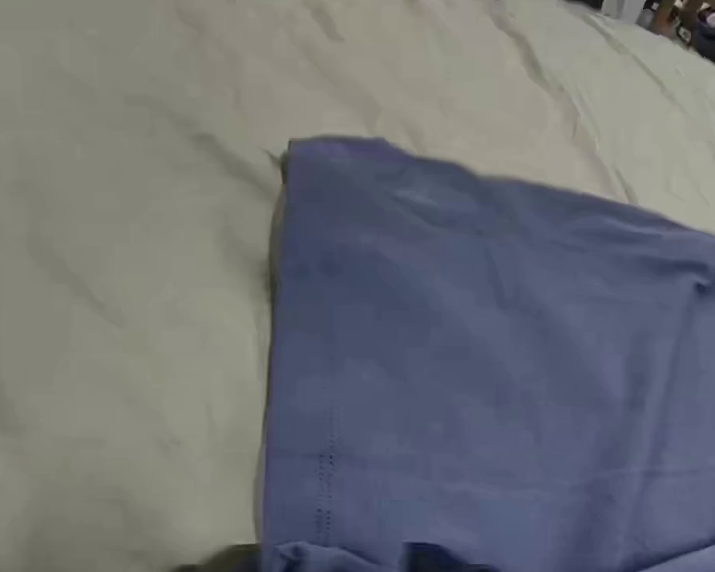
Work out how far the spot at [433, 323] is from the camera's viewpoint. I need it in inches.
6.9 inches

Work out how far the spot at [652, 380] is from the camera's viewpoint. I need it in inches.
7.1 inches

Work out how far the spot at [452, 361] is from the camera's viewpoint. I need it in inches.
6.6 inches

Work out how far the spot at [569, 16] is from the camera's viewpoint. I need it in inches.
21.9 inches

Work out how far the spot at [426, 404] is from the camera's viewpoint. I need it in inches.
6.1 inches

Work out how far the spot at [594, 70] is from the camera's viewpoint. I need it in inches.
16.3 inches

